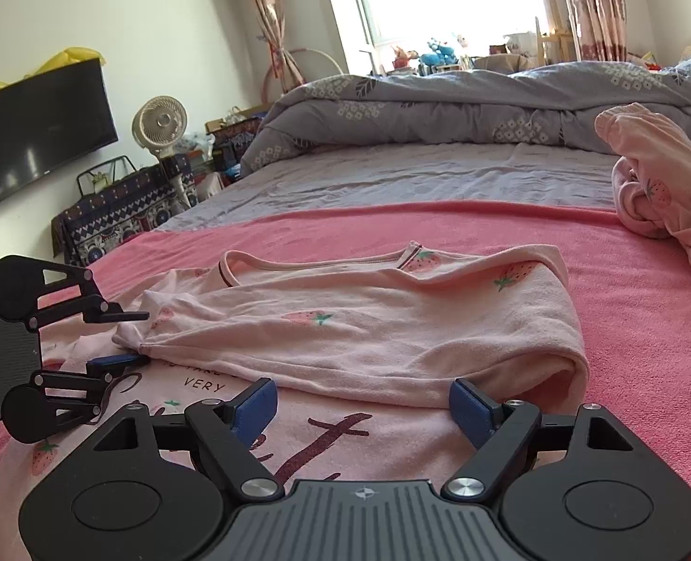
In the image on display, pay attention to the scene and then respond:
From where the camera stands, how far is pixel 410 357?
186 mm

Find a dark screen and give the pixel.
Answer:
(42, 137)

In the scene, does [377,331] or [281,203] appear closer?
[377,331]

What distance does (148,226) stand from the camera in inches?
59.13

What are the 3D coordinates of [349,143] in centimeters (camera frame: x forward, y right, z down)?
(100.0, 0.9, -41.1)

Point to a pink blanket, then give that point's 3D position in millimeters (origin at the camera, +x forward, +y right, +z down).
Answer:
(639, 353), at (152, 175, 41)

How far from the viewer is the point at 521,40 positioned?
1735mm

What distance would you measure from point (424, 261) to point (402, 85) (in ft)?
2.507

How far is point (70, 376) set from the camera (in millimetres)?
183

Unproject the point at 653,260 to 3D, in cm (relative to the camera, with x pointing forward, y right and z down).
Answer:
(23.4, 28.6, -2.4)

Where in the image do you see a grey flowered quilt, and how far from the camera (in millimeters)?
(451, 104), 793 millimeters

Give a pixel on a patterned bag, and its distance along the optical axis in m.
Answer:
(122, 212), 1.376 m

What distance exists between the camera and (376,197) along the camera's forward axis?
21.04 inches

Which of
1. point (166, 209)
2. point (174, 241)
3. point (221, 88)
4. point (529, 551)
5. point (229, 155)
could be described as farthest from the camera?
point (221, 88)

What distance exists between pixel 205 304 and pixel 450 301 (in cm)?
21.6

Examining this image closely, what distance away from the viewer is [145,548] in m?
0.035

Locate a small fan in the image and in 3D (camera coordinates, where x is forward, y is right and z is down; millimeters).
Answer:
(162, 123), at (1367, -857, -739)

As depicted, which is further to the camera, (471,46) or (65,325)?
(471,46)

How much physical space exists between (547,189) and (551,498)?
499mm

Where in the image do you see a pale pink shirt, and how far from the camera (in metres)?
[385,447], 0.137 metres

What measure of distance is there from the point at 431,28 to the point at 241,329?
10.360 feet

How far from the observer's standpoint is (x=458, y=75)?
802 millimetres

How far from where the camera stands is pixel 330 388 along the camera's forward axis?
0.177 m
